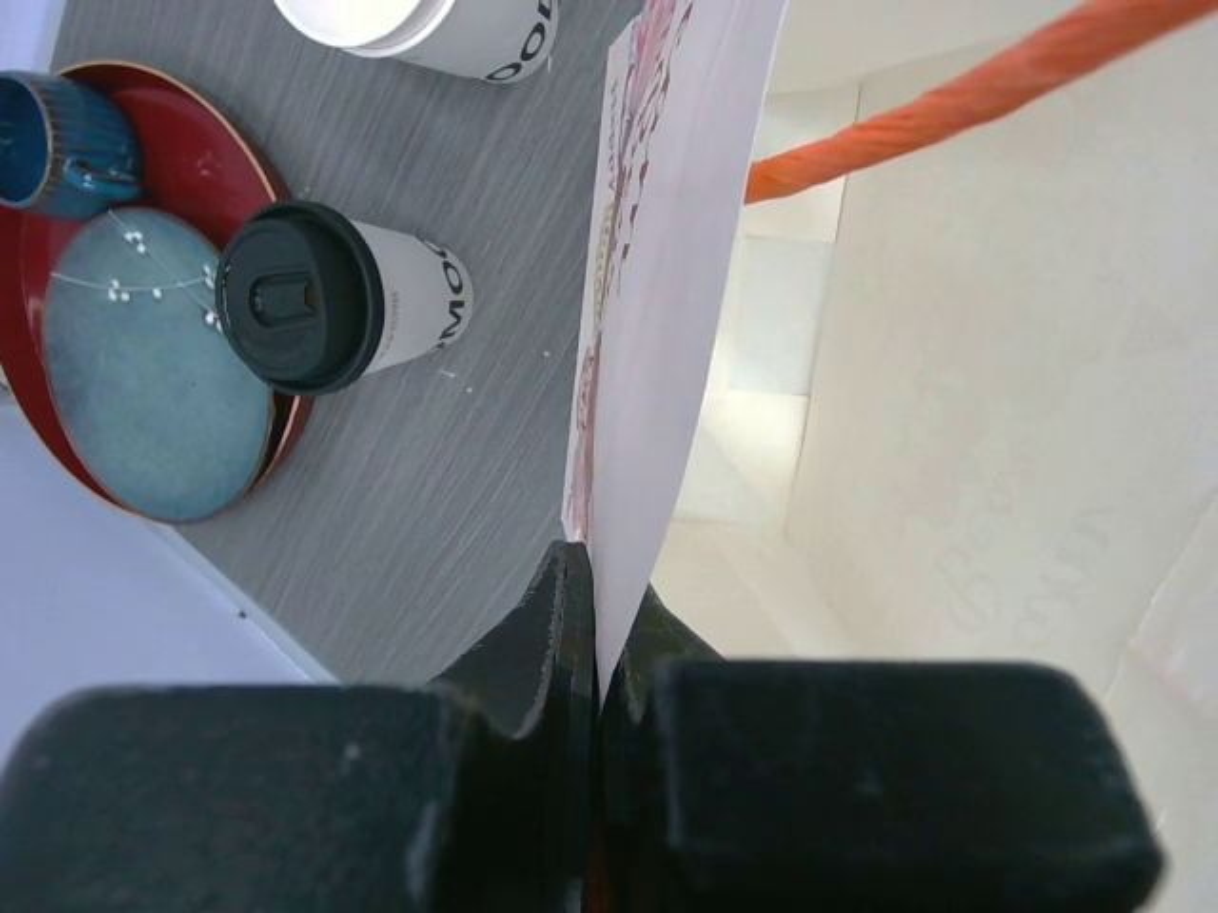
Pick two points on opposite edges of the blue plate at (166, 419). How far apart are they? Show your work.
Physical size ≈ 20.5 cm
Edges: (94, 221), (207, 514)
Size in the image = √((207 - 94)² + (514 - 221)²) = 314 px
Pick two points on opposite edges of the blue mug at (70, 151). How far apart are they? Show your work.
Physical size ≈ 8.1 cm
Edges: (70, 80), (70, 217)
Size in the image = 217 - 80 = 137 px
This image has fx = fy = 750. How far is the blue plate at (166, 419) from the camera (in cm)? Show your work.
Distance from the camera = focal length · physical size / size in the image = 750 · 20.5 / 314 = 49.0 cm
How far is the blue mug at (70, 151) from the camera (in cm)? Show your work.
Distance from the camera = focal length · physical size / size in the image = 750 · 8.1 / 137 = 44.3 cm
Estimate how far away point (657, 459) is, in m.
0.096
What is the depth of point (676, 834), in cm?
3.2
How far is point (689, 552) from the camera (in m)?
0.404
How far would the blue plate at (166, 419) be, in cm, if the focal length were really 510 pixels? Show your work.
Distance from the camera = focal length · physical size / size in the image = 510 · 20.5 / 314 = 33.3 cm
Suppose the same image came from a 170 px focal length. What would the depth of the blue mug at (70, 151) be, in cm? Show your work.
Distance from the camera = focal length · physical size / size in the image = 170 · 8.1 / 137 = 10.1 cm
